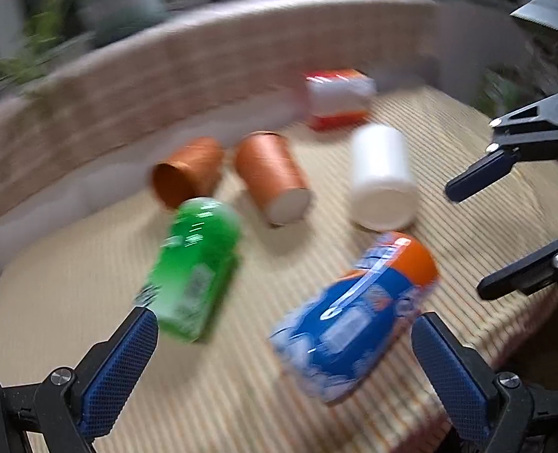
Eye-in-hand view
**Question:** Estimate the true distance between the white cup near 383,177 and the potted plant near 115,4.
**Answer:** 16.8 in

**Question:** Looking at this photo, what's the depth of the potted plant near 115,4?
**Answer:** 12.1 in

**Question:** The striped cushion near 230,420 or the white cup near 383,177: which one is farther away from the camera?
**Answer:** the white cup

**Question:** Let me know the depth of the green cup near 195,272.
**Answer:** 9.0 in

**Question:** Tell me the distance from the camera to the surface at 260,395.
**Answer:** 8.0 in

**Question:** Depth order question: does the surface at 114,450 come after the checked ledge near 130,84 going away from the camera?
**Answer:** no

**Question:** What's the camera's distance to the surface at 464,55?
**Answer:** 22.8 in

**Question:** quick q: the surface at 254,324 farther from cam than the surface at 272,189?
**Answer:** no

